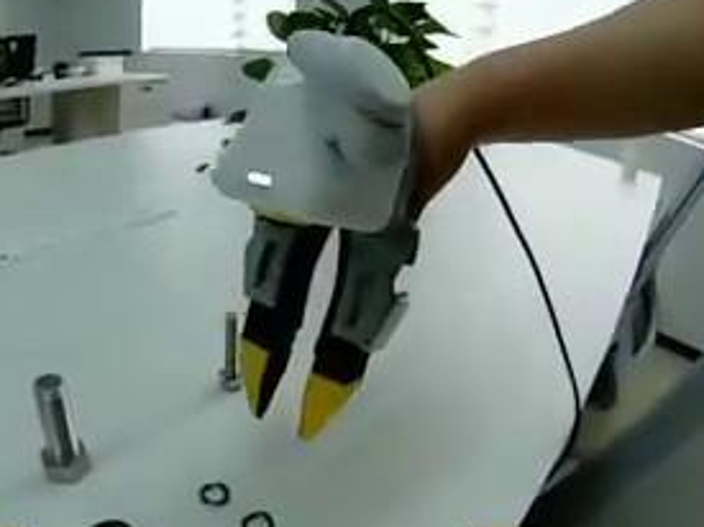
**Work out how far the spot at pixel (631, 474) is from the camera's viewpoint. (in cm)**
Approximately 34.2 cm

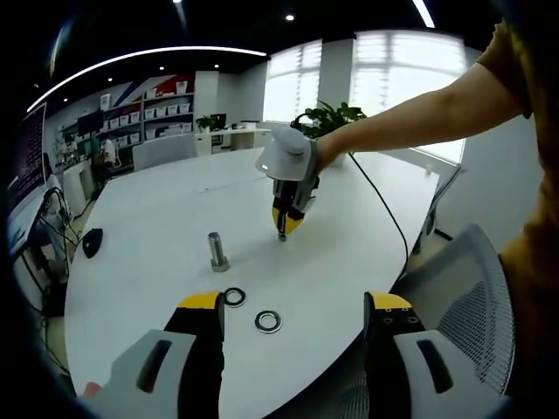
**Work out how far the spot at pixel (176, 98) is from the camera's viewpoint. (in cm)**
Approximately 387.4 cm

